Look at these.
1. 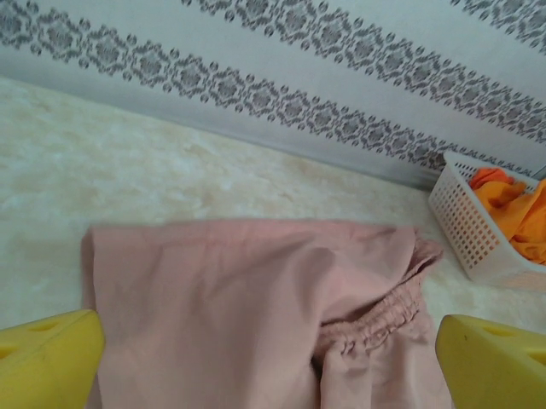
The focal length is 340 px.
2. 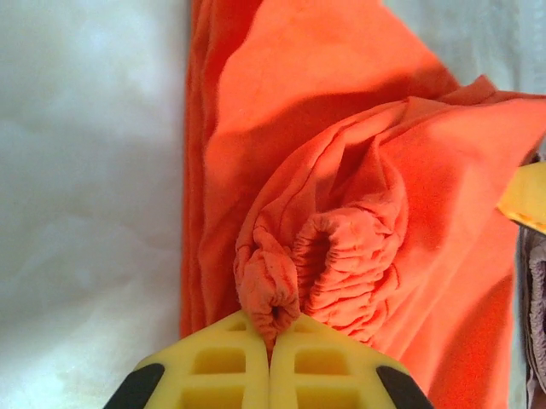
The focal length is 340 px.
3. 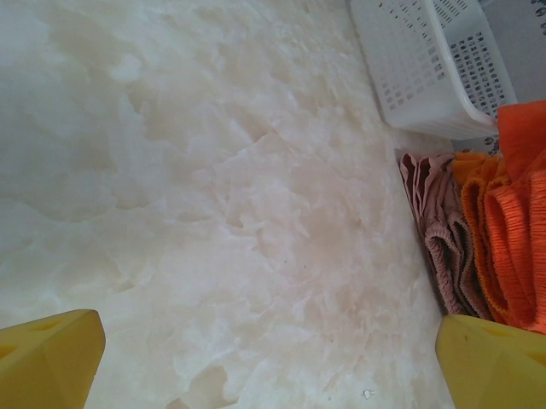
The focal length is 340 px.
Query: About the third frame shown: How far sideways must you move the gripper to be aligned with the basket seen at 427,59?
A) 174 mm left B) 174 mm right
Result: B
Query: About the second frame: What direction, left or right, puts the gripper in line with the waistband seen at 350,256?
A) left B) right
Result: B
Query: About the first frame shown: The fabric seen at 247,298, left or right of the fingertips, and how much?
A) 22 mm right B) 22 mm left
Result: B
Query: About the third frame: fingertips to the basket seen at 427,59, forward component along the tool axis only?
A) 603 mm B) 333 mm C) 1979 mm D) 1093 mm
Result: B
